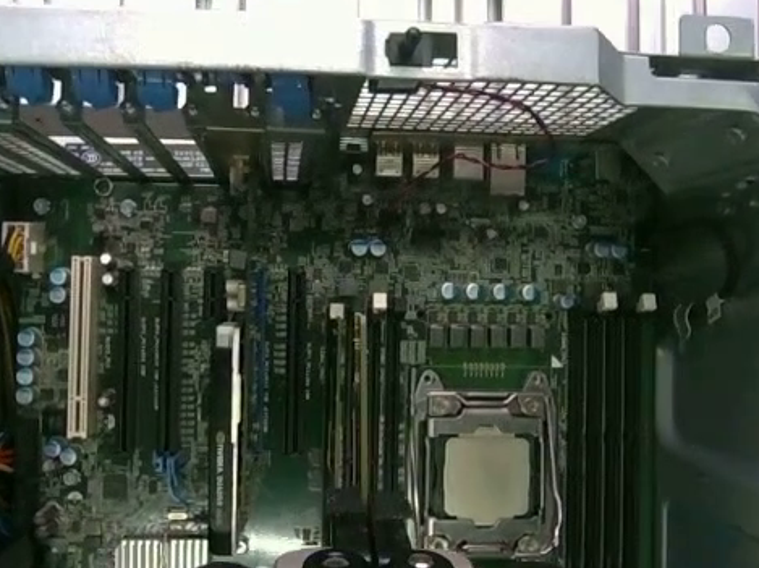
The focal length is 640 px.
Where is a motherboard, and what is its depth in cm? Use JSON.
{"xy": [318, 305], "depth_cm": 32.1}
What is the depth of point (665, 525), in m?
0.32
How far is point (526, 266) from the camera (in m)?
0.33
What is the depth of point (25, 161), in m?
0.27
